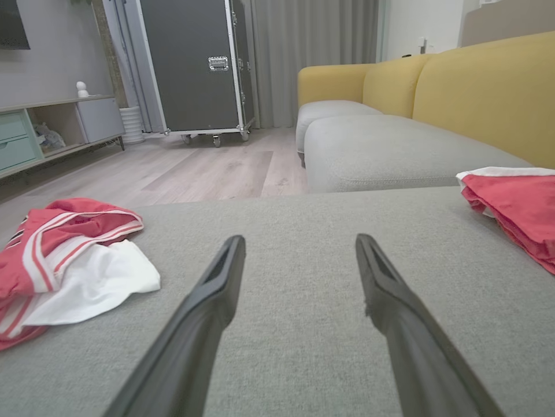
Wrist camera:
From where the picture was taken, the black wheeled case at column 195, row 64 is about 2.46 meters away.
The distance between the lens and the crumpled garment at column 76, row 266 is 0.28 meters.
The vector from the black wheeled case at column 195, row 64 to the crumpled garment at column 76, row 266 has a length of 2.56 meters.
The camera sees point column 249, row 182 at a depth of 1.73 meters.
Of point column 51, row 141 and point column 352, row 219, the more distant from the viewpoint is point column 51, row 141.
